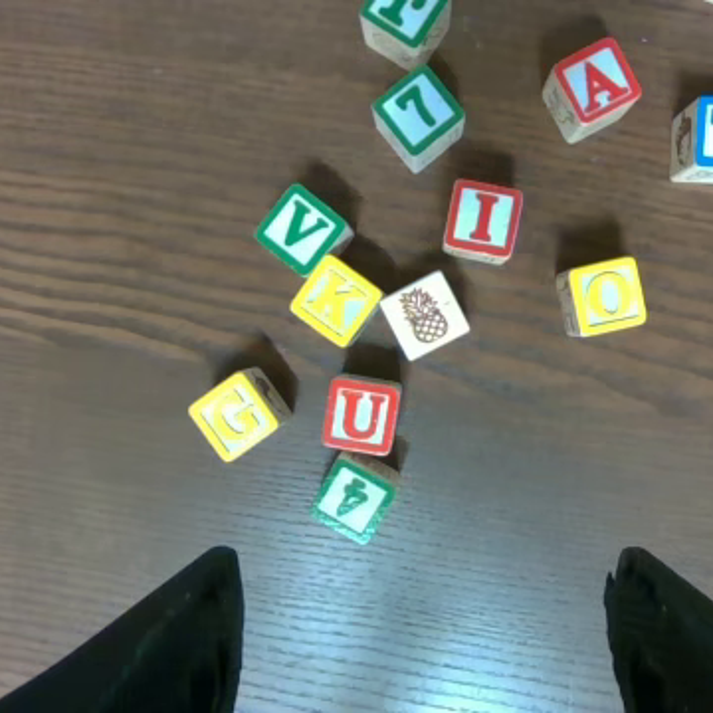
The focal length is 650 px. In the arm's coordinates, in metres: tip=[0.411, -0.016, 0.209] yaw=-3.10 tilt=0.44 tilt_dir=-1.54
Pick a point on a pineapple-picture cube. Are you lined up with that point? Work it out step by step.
Pineapple-picture cube: pixel (422, 309)
Where the gripper would land: (415, 419)
Offset right in the image ~ 0.003 m
Offset up in the image ~ 0.051 m
Image right, in the arm's axes = (cos(yaw), sin(yaw)) = (cos(-3.10), sin(-3.10)) = (-0.999, -0.042)
Image up, in the arm's axes = (-sin(yaw), cos(yaw)) = (0.042, -0.999)
Move = offset right * image right + offset up * image up = 0.003 * (-0.999, -0.042) + 0.051 * (0.042, -0.999) = (-0.001, -0.051) m
Target = tip + move = (0.411, -0.016) + (-0.001, -0.051) = (0.410, -0.067) m
Distance to move = sqrt((-0.001)**2 + (-0.051)**2) = 0.051 m
Lined up (within 0.02 m)? 0.051 >= 0.02, so no
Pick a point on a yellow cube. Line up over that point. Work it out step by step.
Yellow cube: pixel (242, 408)
Where the gripper would land: (415, 419)
Offset right in the image ~ -0.076 m
Offset up in the image ~ 0.007 m
Image right, in the arm's axes = (cos(yaw), sin(yaw)) = (cos(-3.10), sin(-3.10)) = (-0.999, -0.042)
Image up, in the arm's axes = (-sin(yaw), cos(yaw)) = (0.042, -0.999)
Move = offset right * image right + offset up * image up = -0.076 * (-0.999, -0.042) + 0.007 * (0.042, -0.999) = (0.076, -0.004) m
Target = tip + move = (0.411, -0.016) + (0.076, -0.004) = (0.487, -0.020) m
Distance to move = sqrt(0.076**2 + (-0.004)**2) = 0.076 m
Lined up to begin with (within 0.02 m)? 0.076 >= 0.02, so no
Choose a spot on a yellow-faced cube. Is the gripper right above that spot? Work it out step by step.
Yellow-faced cube: pixel (599, 288)
Where the gripper would land: (415, 419)
Offset right in the image ~ 0.079 m
Offset up in the image ~ 0.061 m
Image right, in the arm's axes = (cos(yaw), sin(yaw)) = (cos(-3.10), sin(-3.10)) = (-0.999, -0.042)
Image up, in the arm's axes = (-sin(yaw), cos(yaw)) = (0.042, -0.999)
Move = offset right * image right + offset up * image up = 0.079 * (-0.999, -0.042) + 0.061 * (0.042, -0.999) = (-0.076, -0.064) m
Target = tip + move = (0.411, -0.016) + (-0.076, -0.064) = (0.335, -0.080) m
Distance to move = sqrt((-0.076)**2 + (-0.064)**2) = 0.099 m
Lined up (within 0.02 m)? 0.099 >= 0.02, so no
